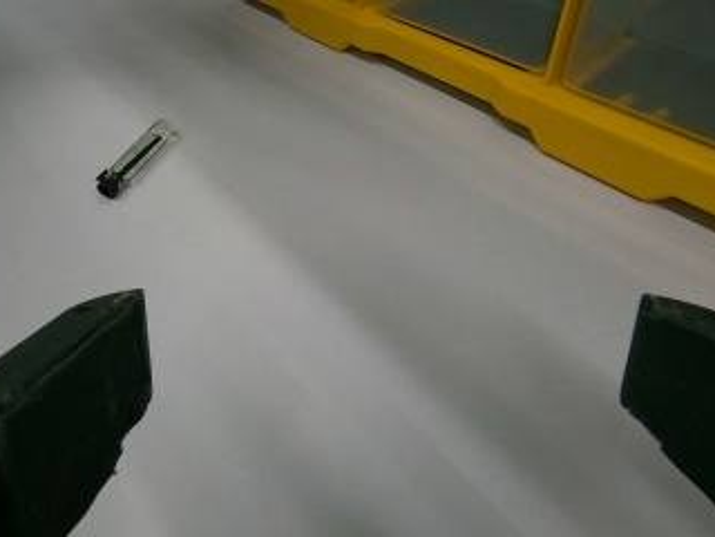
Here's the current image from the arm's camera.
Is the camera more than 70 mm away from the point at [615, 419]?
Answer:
Yes
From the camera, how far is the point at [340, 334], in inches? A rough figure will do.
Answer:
7 in
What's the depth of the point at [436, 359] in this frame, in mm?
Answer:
160 mm
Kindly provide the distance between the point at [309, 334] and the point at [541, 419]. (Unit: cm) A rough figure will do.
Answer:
8 cm
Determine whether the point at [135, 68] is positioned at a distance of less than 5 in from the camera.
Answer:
No
